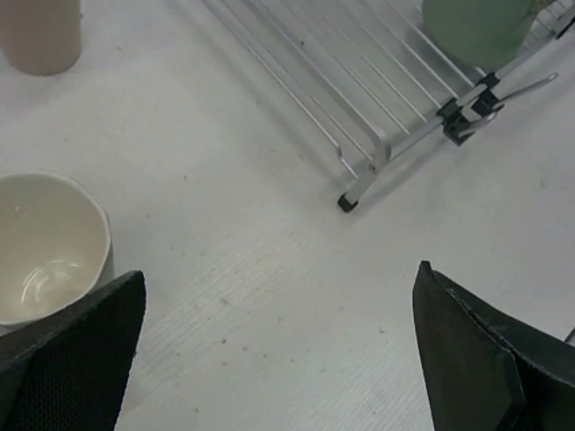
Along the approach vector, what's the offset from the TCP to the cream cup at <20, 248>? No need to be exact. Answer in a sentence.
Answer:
Along the tool axis, the cream cup at <20, 248> sits beyond the tool tip by 0.12 m.
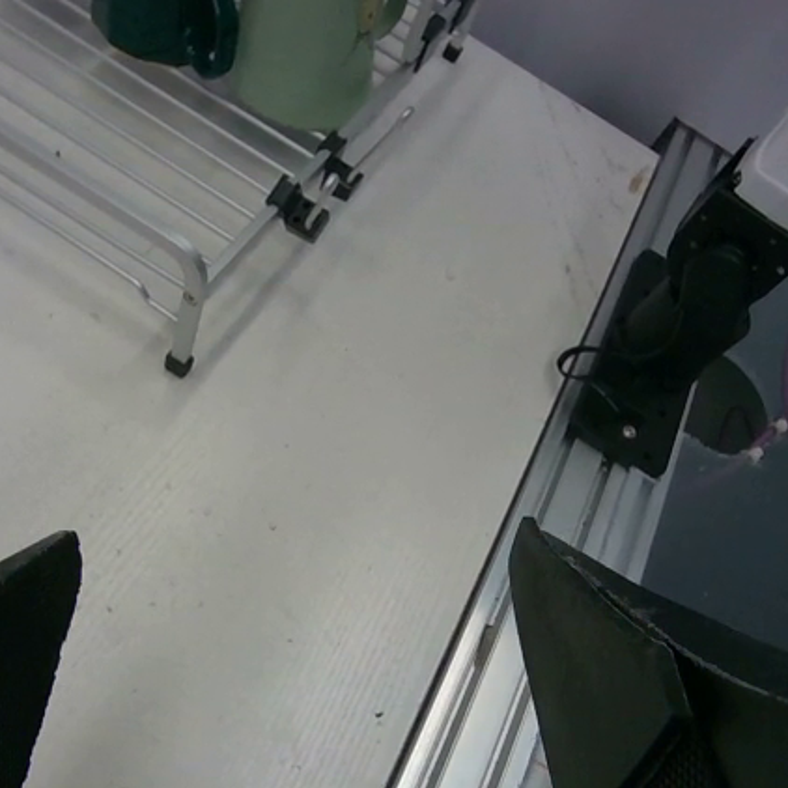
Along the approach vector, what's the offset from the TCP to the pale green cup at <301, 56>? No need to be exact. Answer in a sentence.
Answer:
Along the tool axis, the pale green cup at <301, 56> sits beyond the tool tip by 0.39 m.
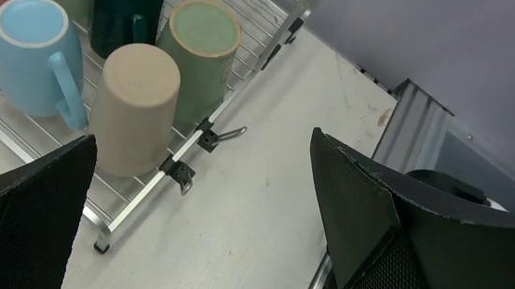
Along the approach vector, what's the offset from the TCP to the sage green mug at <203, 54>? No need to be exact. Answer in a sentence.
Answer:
Along the tool axis, the sage green mug at <203, 54> sits beyond the tool tip by 0.18 m.
